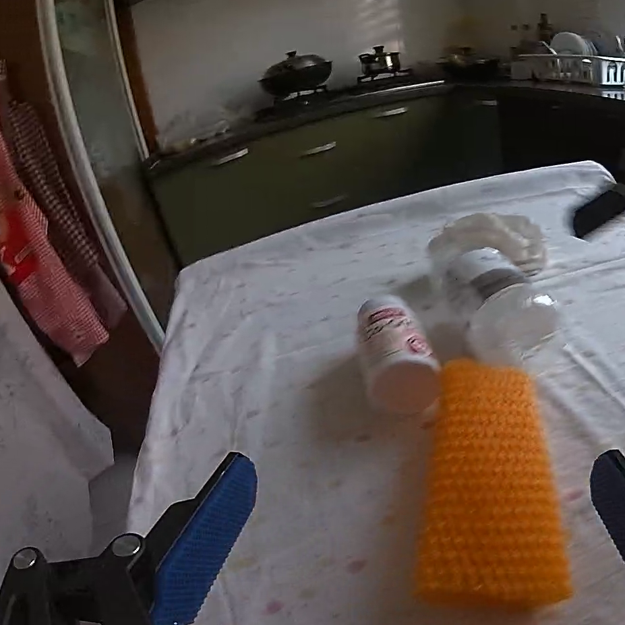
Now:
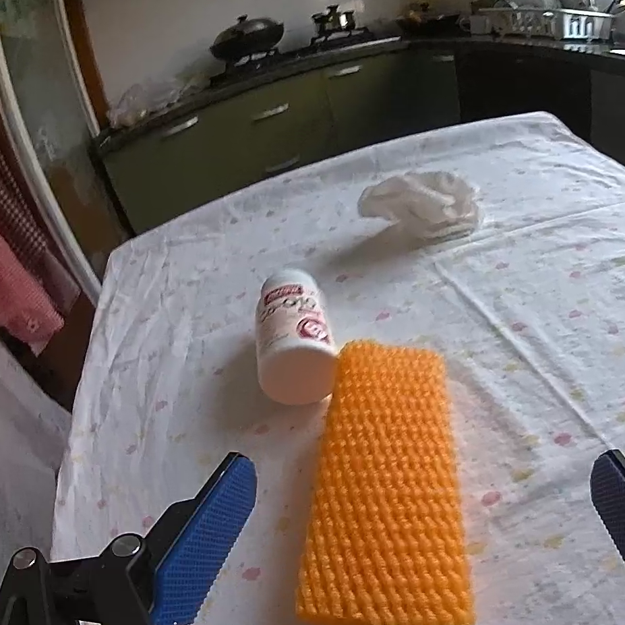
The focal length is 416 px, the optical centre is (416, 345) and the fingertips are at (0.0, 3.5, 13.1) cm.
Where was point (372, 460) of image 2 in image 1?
[481, 458]
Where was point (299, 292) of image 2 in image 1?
[402, 314]
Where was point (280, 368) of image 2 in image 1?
[393, 380]
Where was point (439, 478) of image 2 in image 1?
[539, 473]
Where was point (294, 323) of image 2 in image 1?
[403, 341]
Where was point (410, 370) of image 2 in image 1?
[508, 384]
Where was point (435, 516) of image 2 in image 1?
[537, 504]
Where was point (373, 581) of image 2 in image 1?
[488, 559]
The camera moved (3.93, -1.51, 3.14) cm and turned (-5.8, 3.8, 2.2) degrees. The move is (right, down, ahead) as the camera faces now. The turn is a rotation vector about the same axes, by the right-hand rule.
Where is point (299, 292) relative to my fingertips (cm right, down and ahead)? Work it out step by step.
Same point in image 1: (402, 314)
Lens distortion: small
Corrected for the turn = (402, 314) rotated by (5.8, -3.8, -2.2) degrees = (372, 272)
Parallax in x = 372 - 299 = 73 px
Pixels from centre = 372 - 416 = -44 px
Depth = (focal length * move right - pixels from centre * move ahead) / parallax = (416 * 3.93 - (-44) * 3.14) / 73 = (1634.88 - (-138.16)) / 73 = 1773.04 / 73 = 24.3 cm
Right of the camera ≈ -7.0 cm
Down from the camera ≈ -3.2 cm
From the fingertips = (right, down, depth) - fingertips = (-7.0, -3.2, 24.3) - (0.0, 3.5, 13.1) = (-7.0, -6.7, 11.2) cm
Between the fingers? no
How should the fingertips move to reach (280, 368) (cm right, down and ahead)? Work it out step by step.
Same point in image 1: (393, 380)
Lens distortion: small
Corrected for the turn = (393, 380) rotated by (5.8, -3.8, -2.2) degrees = (366, 339)
Parallax in x = 366 - 280 = 86 px
Pixels from centre = 366 - 416 = -50 px
Depth = (focal length * move right - pixels from centre * move ahead) / parallax = (416 * 3.93 - (-50) * 3.14) / 86 = (1634.88 - (-157)) / 86 = 1791.88 / 86 = 20.8 cm
Right of the camera ≈ -7.1 cm
Down from the camera ≈ 1.2 cm
From the fingertips = (right, down, depth) - fingertips = (-7.1, 1.2, 20.8) - (0.0, 3.5, 13.1) = (-7.1, -2.3, 7.7) cm
Between the fingers? no
